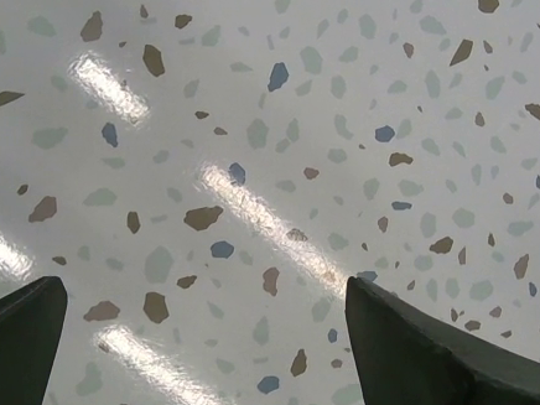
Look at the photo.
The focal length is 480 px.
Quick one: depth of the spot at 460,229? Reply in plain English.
I'd say 38 cm.
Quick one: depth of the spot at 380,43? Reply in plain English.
I'd say 36 cm.
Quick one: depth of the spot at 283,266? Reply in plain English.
I'd say 34 cm.
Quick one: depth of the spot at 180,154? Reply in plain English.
I'd say 31 cm.
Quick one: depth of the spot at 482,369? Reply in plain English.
I'd say 8 cm.
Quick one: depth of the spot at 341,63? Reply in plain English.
I'd say 35 cm.
